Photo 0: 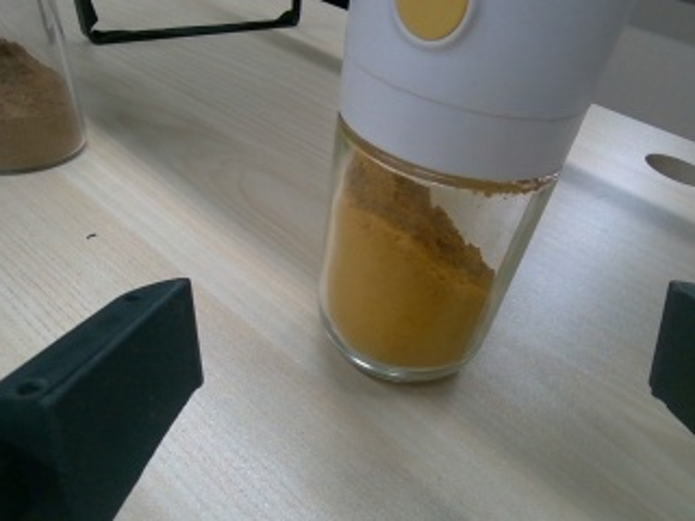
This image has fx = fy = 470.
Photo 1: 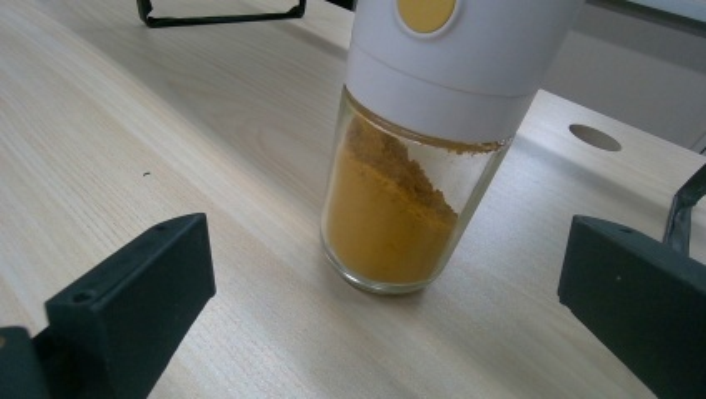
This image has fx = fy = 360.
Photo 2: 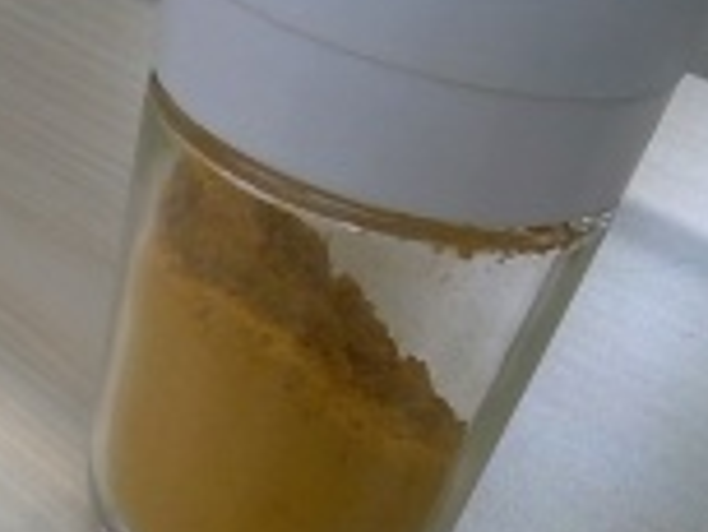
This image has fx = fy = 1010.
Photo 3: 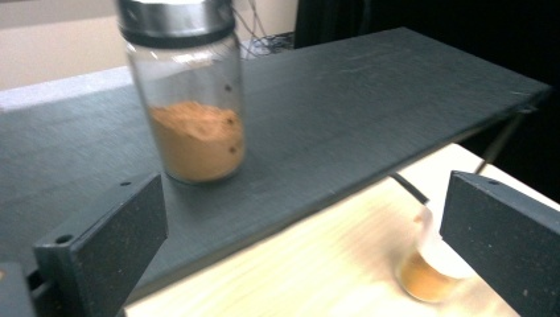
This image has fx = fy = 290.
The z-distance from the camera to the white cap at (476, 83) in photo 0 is 81mm.
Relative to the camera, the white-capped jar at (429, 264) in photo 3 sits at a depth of 292mm.
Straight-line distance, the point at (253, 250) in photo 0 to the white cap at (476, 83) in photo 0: 121mm.
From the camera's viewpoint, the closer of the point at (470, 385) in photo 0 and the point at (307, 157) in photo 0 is the point at (470, 385) in photo 0.
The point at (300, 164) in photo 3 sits 211mm from the camera.
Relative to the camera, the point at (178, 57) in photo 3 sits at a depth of 181mm.
